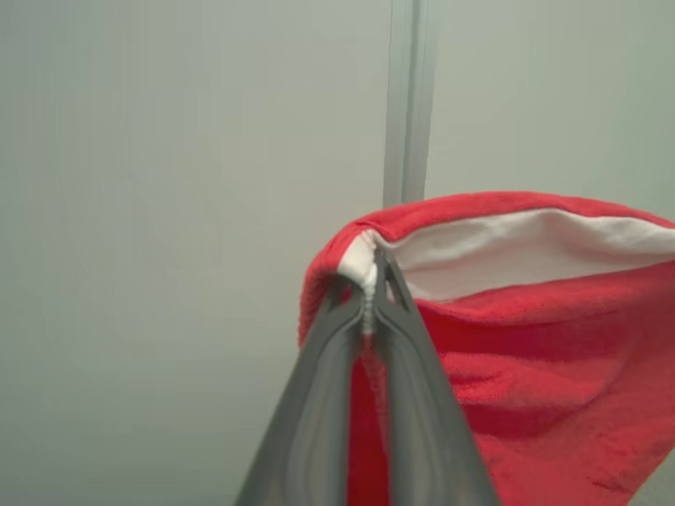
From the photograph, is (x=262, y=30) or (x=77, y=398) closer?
(x=262, y=30)

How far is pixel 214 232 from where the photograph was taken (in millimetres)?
458

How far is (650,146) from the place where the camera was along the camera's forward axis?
58.3cm

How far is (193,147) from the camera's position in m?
0.426

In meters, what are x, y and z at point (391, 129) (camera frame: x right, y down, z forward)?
(0.077, -0.175, 0.476)

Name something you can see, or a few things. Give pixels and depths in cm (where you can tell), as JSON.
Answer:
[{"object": "garment", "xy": [539, 351]}, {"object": "grey upright post", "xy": [408, 105], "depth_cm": 48.1}]

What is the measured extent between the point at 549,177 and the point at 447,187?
0.193 m

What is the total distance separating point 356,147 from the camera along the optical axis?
46.9 centimetres

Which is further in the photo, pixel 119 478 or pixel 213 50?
pixel 119 478

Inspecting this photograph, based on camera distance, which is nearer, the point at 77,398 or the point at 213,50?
the point at 213,50

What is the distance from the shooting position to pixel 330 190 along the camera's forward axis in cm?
47.6

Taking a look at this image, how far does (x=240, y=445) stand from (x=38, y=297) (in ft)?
1.154

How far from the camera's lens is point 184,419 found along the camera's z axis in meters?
0.523

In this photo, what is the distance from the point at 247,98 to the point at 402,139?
21.6 centimetres

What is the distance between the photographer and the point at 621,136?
0.564 meters

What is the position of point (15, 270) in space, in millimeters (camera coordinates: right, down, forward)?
(-385, 21, 420)

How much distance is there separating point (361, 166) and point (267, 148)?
0.129 metres

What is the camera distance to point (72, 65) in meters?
0.377
